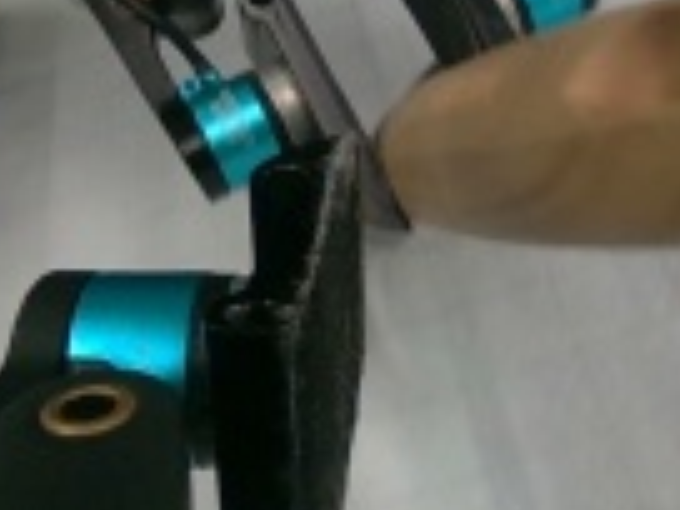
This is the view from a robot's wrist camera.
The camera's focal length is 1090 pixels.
Along the camera's viewing axis, how much farther is the spot at (637, 267) than the spot at (637, 507)? -> 3.1 centimeters
What's the straight distance from the spot at (637, 507) over to the spot at (637, 267)? -> 5.3 centimeters
What depth would a depth sensor at the camera report for the spot at (327, 22)? -> 31.2 centimeters
At what distance from the camera does the spot at (412, 462) appear? -> 21.2 centimeters
What's farther from the viewpoint: the spot at (7, 112) or the spot at (127, 317)? -> the spot at (7, 112)
